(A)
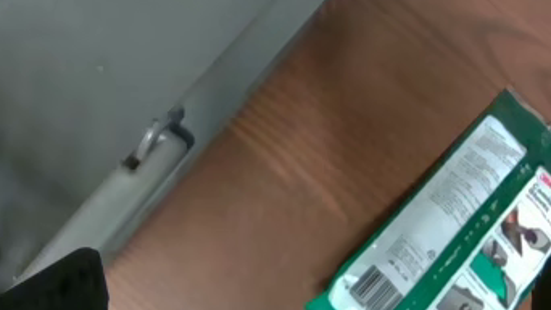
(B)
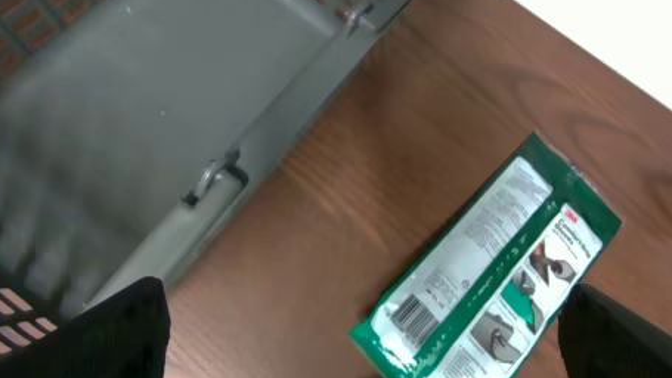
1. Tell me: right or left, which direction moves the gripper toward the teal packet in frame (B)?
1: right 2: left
1
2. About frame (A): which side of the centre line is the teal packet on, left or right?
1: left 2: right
2
